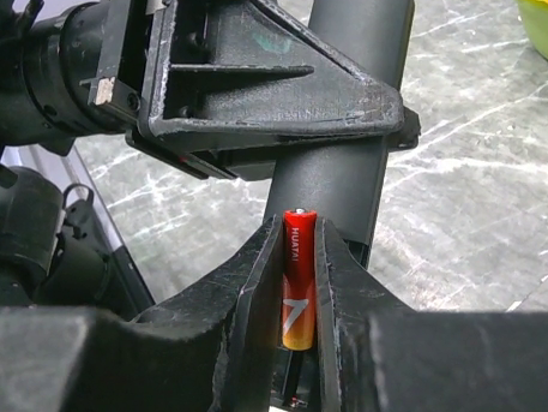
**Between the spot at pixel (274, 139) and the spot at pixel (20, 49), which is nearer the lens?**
the spot at pixel (274, 139)

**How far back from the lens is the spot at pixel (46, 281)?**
approximately 37.5 cm

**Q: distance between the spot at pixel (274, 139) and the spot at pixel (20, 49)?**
approximately 12.6 cm

